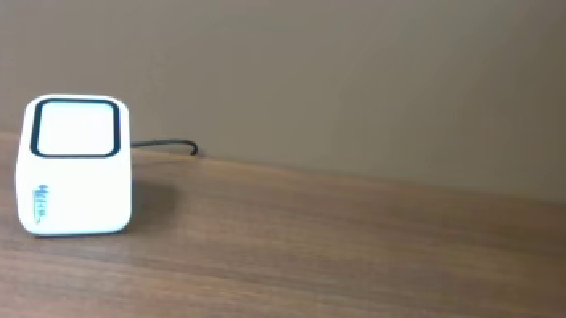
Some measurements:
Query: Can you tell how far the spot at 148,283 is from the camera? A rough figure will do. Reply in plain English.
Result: Close to 410 mm.
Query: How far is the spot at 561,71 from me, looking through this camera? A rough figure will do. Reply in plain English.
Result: 580 mm.
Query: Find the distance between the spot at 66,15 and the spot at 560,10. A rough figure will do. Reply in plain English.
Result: Straight line: 540 mm.
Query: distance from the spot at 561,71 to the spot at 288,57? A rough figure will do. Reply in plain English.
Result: Somewhere around 313 mm.
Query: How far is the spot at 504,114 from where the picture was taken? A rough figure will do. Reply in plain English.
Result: Close to 604 mm.
